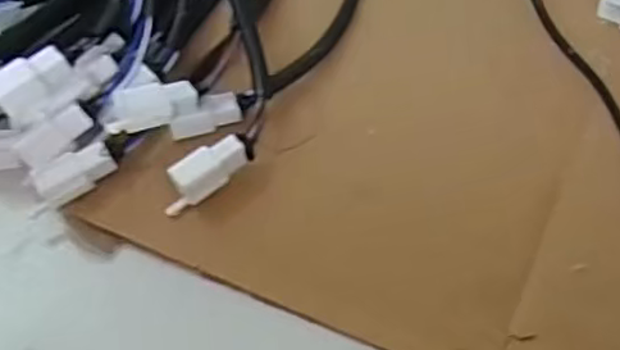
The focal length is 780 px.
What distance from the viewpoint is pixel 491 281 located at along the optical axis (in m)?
0.311

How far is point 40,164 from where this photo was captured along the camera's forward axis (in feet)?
1.122

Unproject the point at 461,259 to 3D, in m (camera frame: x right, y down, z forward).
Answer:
(0.063, 0.035, 0.318)

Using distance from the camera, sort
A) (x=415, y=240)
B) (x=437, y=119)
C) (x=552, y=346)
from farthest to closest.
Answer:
(x=437, y=119) > (x=415, y=240) > (x=552, y=346)

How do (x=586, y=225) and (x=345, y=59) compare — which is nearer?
(x=586, y=225)

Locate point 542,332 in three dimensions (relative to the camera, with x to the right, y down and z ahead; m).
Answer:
(0.091, 0.062, 0.297)

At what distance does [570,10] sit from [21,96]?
0.256 m

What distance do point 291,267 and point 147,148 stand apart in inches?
3.33

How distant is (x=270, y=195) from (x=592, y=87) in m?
0.158

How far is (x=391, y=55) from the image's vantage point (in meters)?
0.379

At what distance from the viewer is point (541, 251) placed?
12.46 inches

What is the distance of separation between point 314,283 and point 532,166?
0.110m

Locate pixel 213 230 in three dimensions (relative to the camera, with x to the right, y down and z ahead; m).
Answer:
(-0.038, 0.023, 0.332)

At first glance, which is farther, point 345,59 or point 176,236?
point 345,59

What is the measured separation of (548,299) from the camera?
0.304 m

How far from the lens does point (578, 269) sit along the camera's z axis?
30.9cm

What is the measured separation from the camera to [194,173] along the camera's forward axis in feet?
1.069

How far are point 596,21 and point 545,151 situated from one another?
0.087 m

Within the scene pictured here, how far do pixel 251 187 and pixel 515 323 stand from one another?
12.4 centimetres

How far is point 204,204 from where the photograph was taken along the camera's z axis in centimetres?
33.8

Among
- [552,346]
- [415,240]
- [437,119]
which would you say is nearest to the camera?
[552,346]

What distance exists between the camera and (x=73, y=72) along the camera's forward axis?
348 mm

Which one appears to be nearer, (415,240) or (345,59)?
(415,240)
